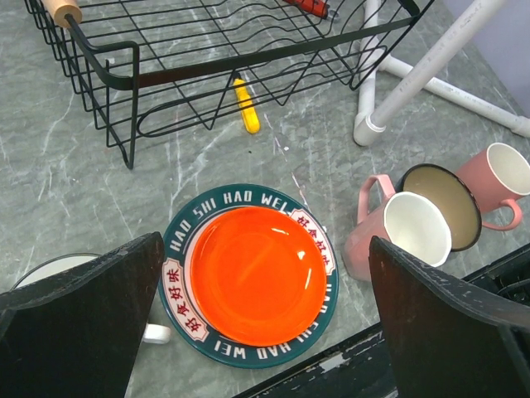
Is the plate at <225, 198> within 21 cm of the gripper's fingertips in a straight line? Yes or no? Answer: No.
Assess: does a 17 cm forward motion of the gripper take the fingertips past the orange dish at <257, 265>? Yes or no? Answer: Yes.
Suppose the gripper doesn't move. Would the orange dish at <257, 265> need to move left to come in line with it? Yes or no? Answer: No.
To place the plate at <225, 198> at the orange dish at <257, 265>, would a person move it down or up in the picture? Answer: Down.
